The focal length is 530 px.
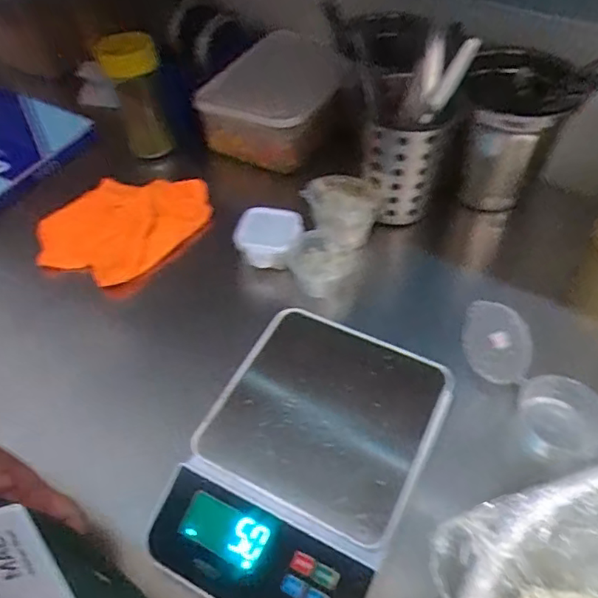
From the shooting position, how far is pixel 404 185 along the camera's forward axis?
1.789 feet

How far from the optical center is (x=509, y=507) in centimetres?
26.7

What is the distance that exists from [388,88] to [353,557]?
452mm

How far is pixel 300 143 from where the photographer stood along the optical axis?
62.7 centimetres

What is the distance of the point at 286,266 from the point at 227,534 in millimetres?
268

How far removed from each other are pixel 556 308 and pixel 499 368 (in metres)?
0.220

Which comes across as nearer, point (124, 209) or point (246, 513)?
point (246, 513)

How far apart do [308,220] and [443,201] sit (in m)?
0.163

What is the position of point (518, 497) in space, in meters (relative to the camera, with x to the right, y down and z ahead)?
(0.110, 0.099, 0.266)

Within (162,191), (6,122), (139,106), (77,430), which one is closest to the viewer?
(162,191)

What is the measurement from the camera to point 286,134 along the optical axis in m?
0.616

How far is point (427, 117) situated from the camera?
0.548 metres

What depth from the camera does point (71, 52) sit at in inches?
27.47

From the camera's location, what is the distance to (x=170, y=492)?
15.24 inches

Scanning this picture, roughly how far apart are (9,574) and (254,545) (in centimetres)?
17.0

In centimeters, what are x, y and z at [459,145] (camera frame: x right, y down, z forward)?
(15.9, -15.3, 52.6)

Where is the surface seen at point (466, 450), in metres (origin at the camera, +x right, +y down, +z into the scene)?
(0.148, 0.134, 0.470)

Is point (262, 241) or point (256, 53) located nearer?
point (262, 241)

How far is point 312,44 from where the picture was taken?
0.743 m

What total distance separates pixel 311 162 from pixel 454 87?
0.624ft

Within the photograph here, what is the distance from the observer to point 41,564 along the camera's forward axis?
0.770 ft

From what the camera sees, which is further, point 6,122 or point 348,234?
point 6,122

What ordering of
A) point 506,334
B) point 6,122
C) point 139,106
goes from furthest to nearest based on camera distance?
1. point 6,122
2. point 139,106
3. point 506,334
